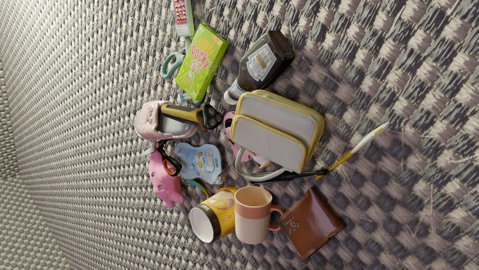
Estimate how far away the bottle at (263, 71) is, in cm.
69.7
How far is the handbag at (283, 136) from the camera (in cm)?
65.5
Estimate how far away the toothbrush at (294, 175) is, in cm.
71.1
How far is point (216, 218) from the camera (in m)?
0.801
